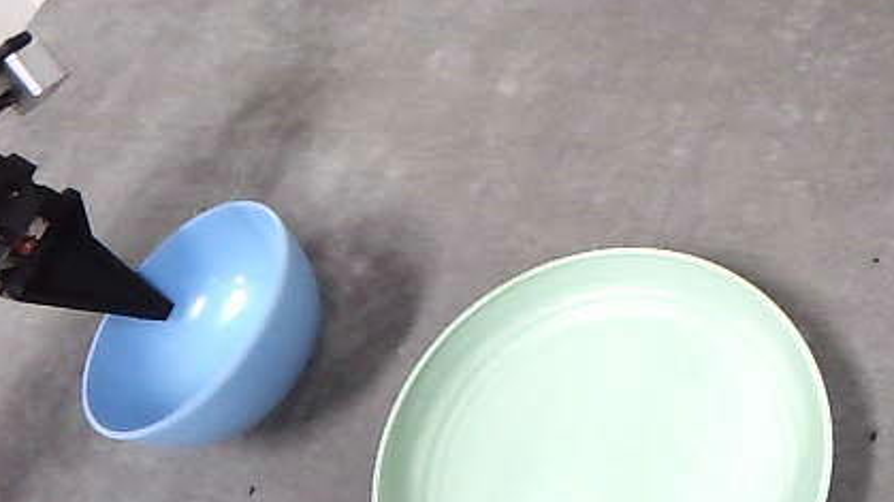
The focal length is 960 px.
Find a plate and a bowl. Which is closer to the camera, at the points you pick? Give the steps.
Plate: pixel (604, 471), depth ≈ 40.9 cm
Bowl: pixel (216, 334), depth ≈ 52.6 cm
Comparison: 40.9 < 52.6
Closer to the camera: plate
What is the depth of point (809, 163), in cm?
45.0
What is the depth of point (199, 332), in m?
0.525
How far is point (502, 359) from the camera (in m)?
0.452
